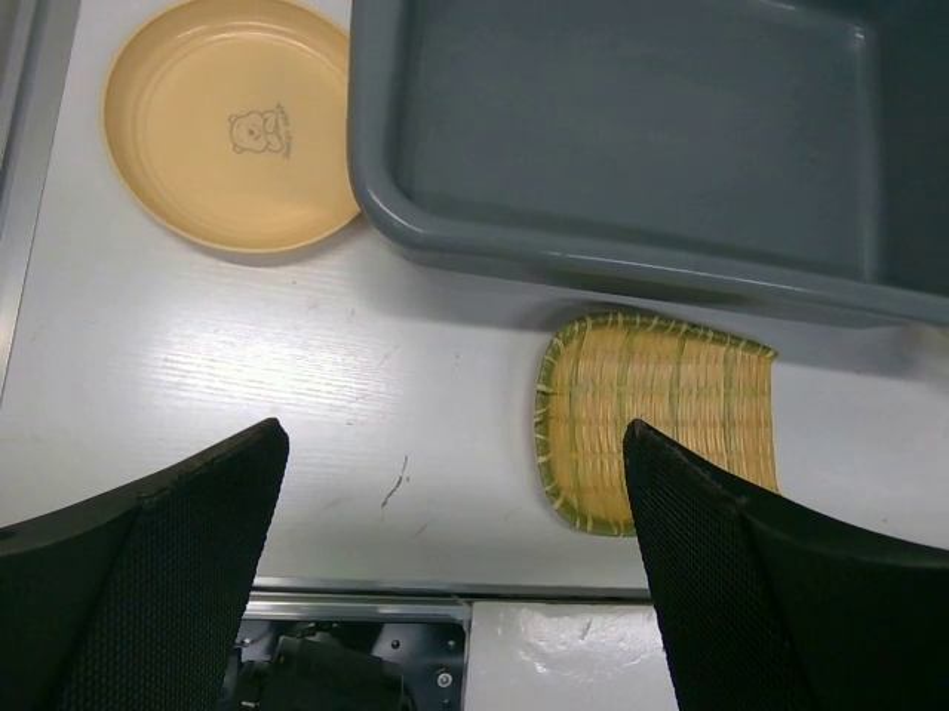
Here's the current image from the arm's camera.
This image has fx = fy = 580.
1. Hit the plate at <226, 102> from its left side, as seen in the image: would it move toward the picture's middle?
Yes
2. Could the gripper sweep through the whole right half of the photo and hit the part of the plate at <226, 102>?
No
